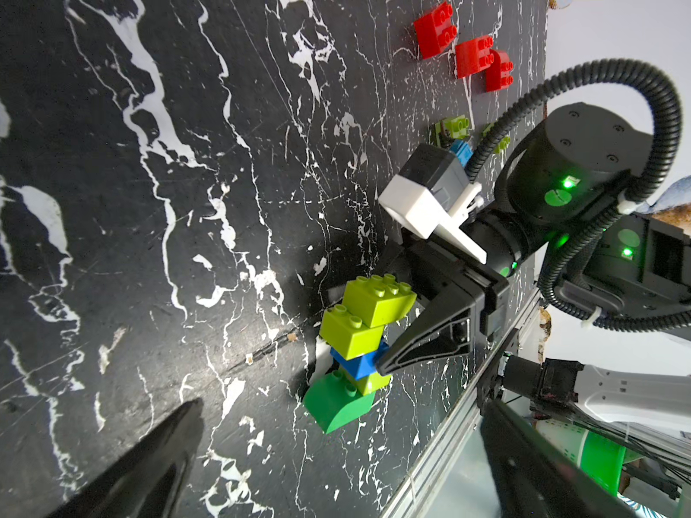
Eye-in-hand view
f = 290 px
please estimate depth for the surface at 522,219
1. 38.1 cm 2. 11.8 cm 3. 21.2 cm 4. 68.6 cm
3
Okay, the surface at 488,99 versus the surface at 184,76: which one's closer to the camera?
1. the surface at 488,99 2. the surface at 184,76
2
How far away does the surface at 552,187 sit from the point where this was shot?
1. 10.9 cm 2. 18.0 cm
2
